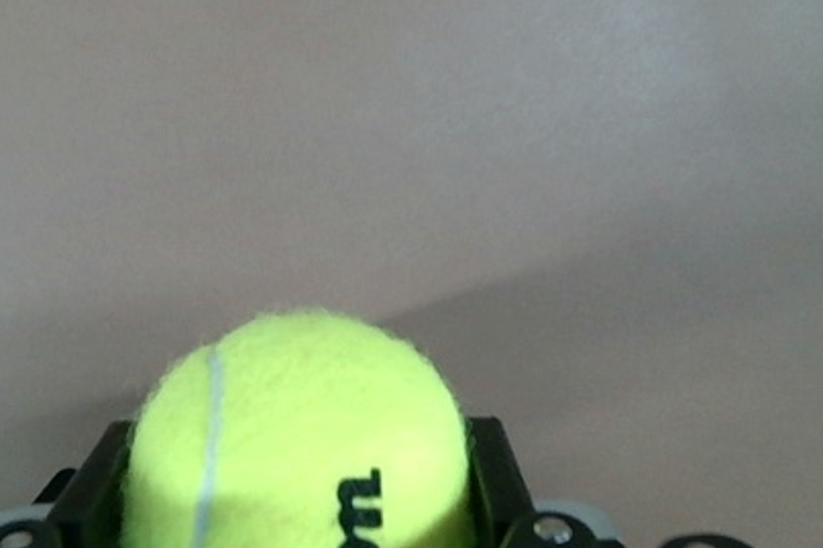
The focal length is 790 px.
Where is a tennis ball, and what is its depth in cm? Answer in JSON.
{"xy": [300, 516], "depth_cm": 11.3}
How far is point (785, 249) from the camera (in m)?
0.424
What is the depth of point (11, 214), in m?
0.406
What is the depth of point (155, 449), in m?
0.127
